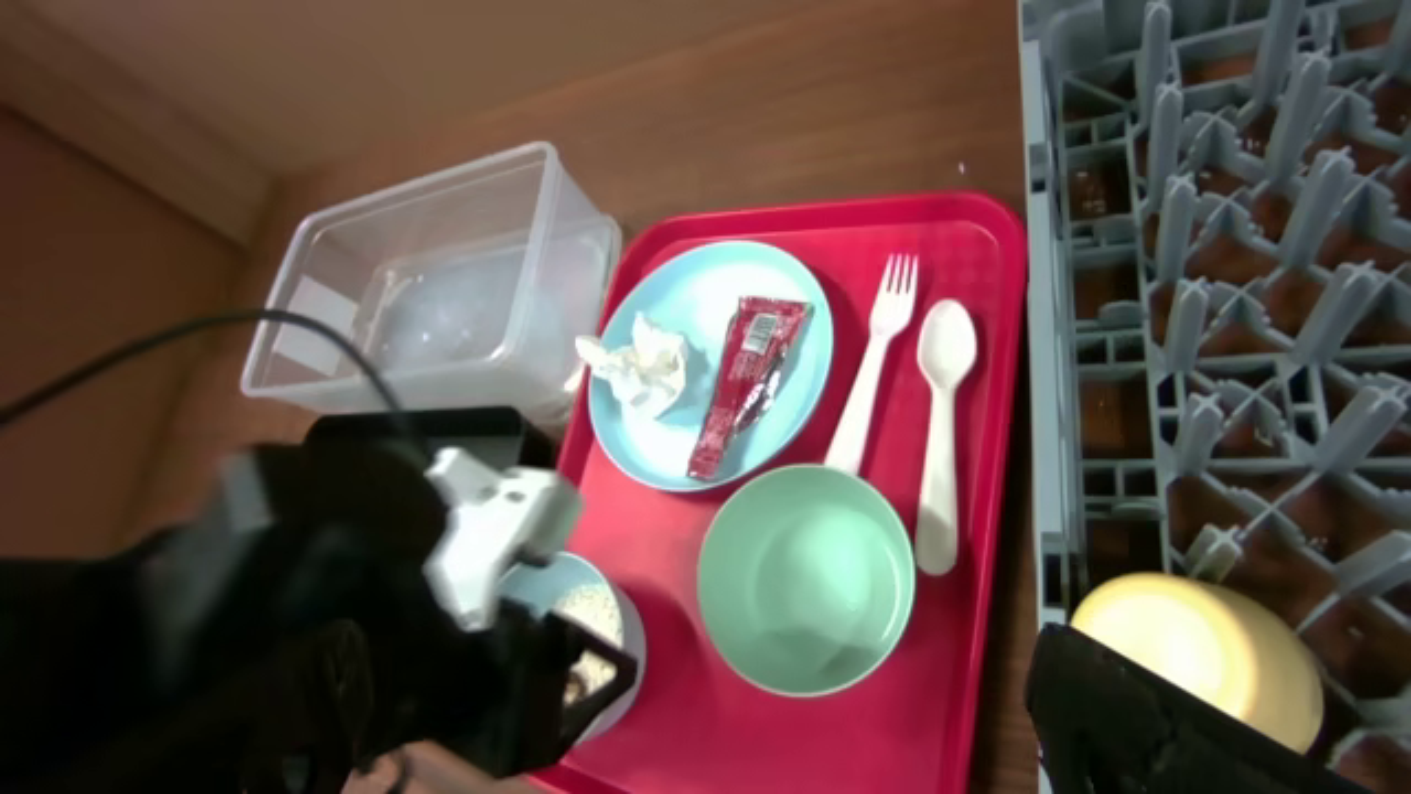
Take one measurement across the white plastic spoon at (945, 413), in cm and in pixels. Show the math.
Real size ≈ 16.0 cm
Opposite edges: (944, 572), (947, 301)
Size in pixels = √((947 - 944)² + (572 - 301)²) = 271 px
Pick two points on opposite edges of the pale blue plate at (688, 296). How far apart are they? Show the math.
Real size ≈ 18.7 cm
Opposite edges: (614, 462), (807, 269)
Size in pixels = √((807 - 614)² + (462 - 269)²) = 273 px
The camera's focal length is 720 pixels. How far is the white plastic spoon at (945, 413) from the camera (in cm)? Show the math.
Distance = focal length · real size / size in pixels = 720 · 16.0 / 271 = 42.5 cm
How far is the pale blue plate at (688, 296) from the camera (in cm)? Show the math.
Distance = focal length · real size / size in pixels = 720 · 18.7 / 273 = 49.3 cm
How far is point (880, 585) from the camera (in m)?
0.394
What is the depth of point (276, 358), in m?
0.633
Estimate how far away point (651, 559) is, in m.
0.473
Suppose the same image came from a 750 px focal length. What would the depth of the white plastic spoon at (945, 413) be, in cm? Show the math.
Distance = focal length · real size / size in pixels = 750 · 16.0 / 271 = 44.3 cm
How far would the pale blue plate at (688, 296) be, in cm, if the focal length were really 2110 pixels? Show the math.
Distance = focal length · real size / size in pixels = 2110 · 18.7 / 273 = 144.5 cm
